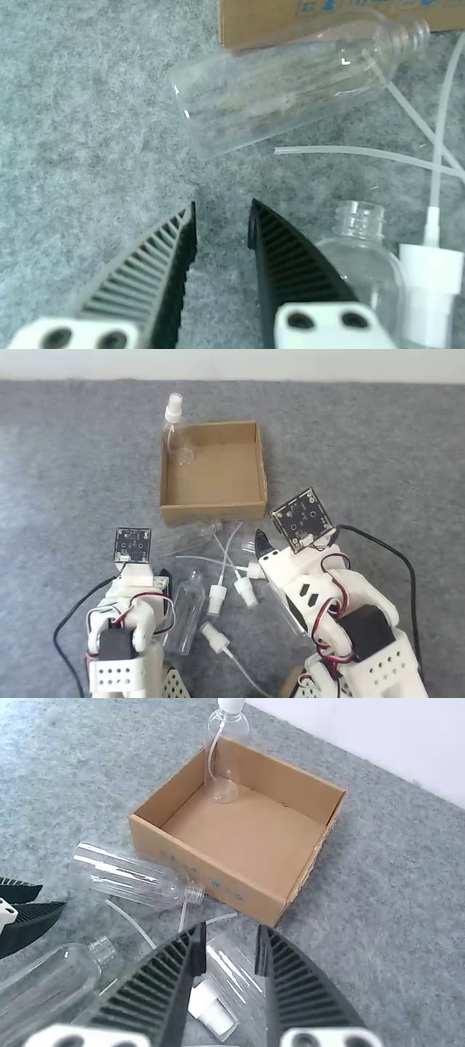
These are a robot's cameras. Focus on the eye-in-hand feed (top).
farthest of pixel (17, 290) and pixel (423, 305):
Pixel (17, 290).
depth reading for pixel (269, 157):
17.3 cm.
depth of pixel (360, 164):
16.9 cm.
